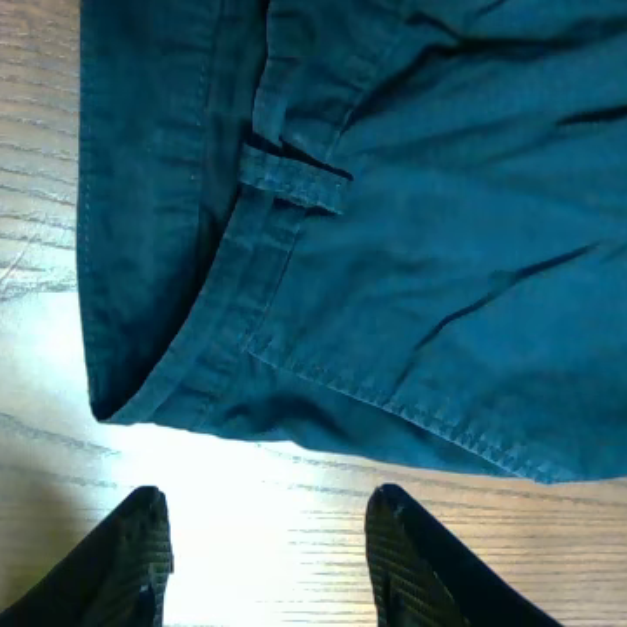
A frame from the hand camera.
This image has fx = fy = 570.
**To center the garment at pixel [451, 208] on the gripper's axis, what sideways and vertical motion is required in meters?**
Right: 0.063 meters, then up: 0.019 meters

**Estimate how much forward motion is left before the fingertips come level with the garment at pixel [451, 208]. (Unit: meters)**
0.122 meters

